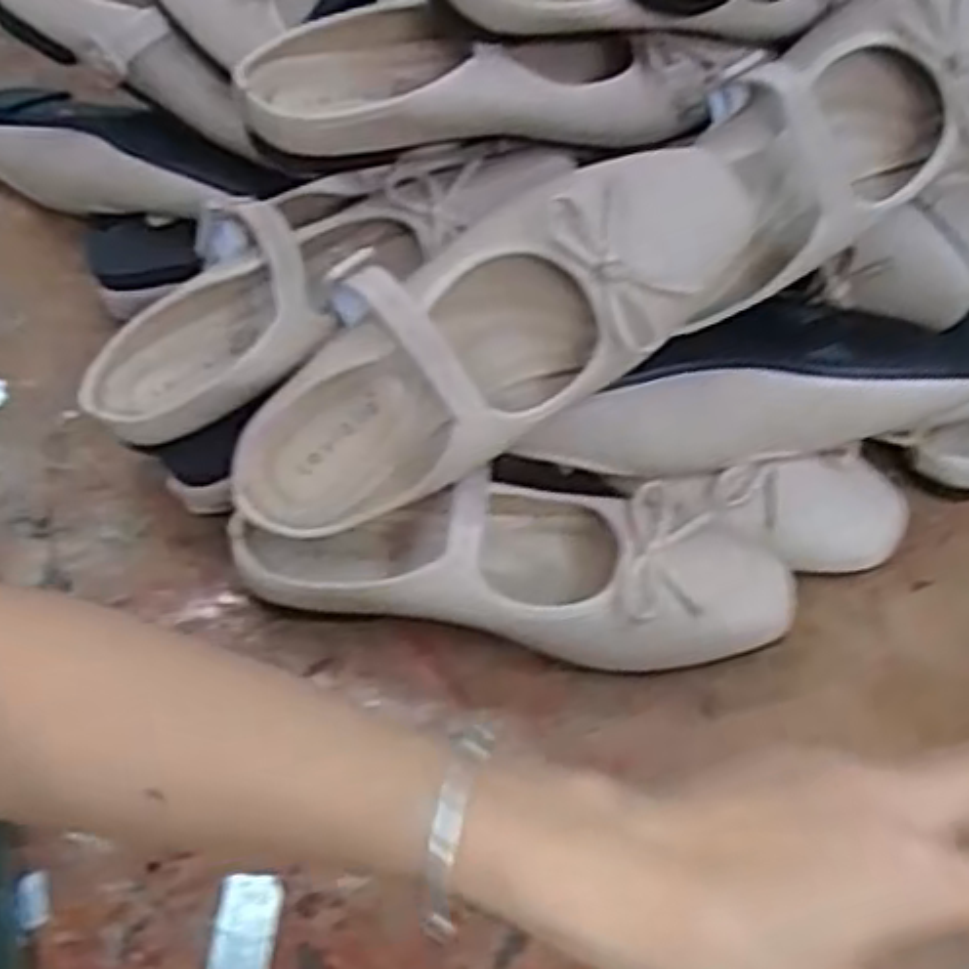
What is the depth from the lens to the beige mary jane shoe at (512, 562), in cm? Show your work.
Edges: (233, 562), (794, 584)
True size across the view ≈ 25.5 cm
Apparent size = √((794 − 233)² + (584 − 562)²) = 561 px
Focal length ≈ 1130 px
Distance = focal length × true size / apparent size = 1130 × 25.5 / 561 = 51.4 cm
